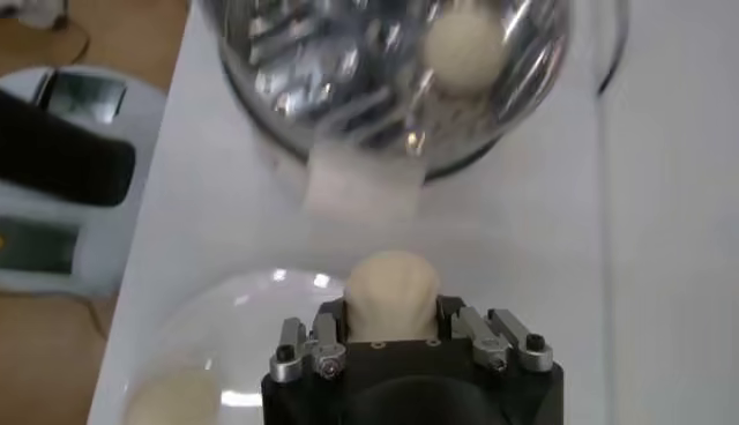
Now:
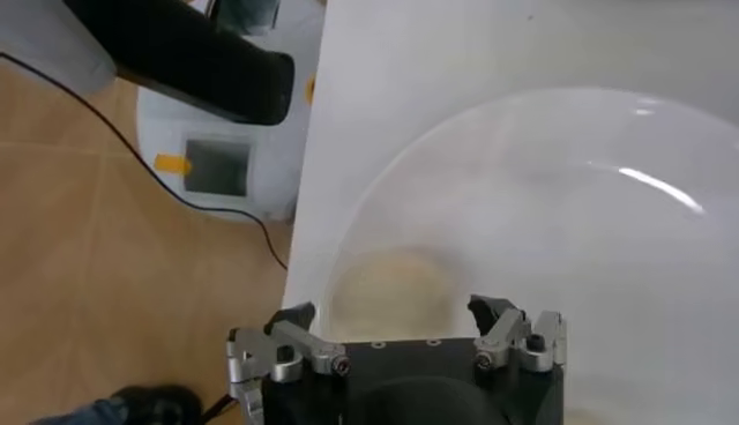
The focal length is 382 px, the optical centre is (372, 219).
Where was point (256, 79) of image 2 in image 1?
[92, 167]
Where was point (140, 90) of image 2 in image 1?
out of view
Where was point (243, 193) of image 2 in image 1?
[67, 270]
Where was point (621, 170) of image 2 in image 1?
hidden
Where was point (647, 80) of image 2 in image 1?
[339, 256]
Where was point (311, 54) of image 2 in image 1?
[153, 146]
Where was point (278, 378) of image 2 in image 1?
on the gripper
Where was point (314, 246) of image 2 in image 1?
[119, 363]
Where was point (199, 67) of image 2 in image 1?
[26, 159]
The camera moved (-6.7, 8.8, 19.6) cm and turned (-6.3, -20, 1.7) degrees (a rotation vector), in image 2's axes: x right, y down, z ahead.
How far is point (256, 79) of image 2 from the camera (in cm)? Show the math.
In image 1: (92, 167)
Lens distortion: small
Without the rotation = (92, 167) rotated by (6.3, 20, -1.7) degrees = (256, 141)
Disparity in y = 141 − 79 = 62 px
Pixels from centre = 141 − 219 = -78 px
Depth = (focal length × move down − pixels from centre × move ahead) ÷ disparity = (382 × 8.8 − (-78) × 19.6) ÷ 62 = (3361.6 − (-1528.8)) ÷ 62 = 4890.4 ÷ 62 = 78.9 cm
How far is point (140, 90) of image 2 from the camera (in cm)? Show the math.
In image 1: out of view, so can't triangulate
Depth ≈ 90.6 cm
